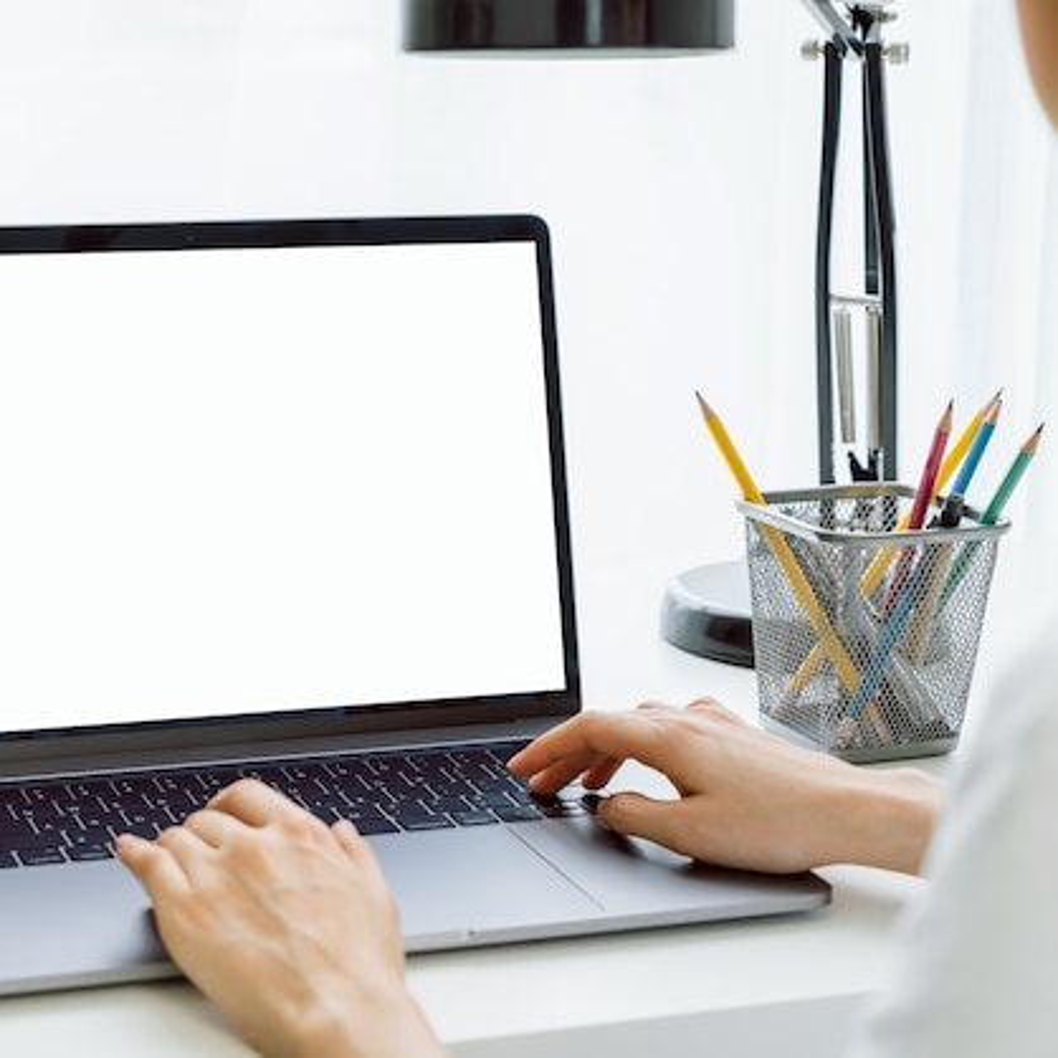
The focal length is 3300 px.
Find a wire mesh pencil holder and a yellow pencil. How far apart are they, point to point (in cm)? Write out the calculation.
Wire mesh pencil holder: at (864, 618), depth ≈ 137.1 cm
Yellow pencil: at (902, 525), depth ≈ 141.6 cm
Gap in the image plane ≈ 4.6 cm
Depth gap = 141.6 - 137.1 = 4.5 cm
Straight-line distance = sqrt(gap in the image plane^2 + depth gap^2) = sqrt(4.6^2 + 4.5^2) = 6.4 cm
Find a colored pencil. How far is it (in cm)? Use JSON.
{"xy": [783, 553], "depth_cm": 139.0}
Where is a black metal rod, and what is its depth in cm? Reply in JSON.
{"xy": [826, 264], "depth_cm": 158.8}
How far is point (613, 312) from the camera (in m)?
1.92
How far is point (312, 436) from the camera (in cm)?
140.0
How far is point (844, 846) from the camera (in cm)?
122.1
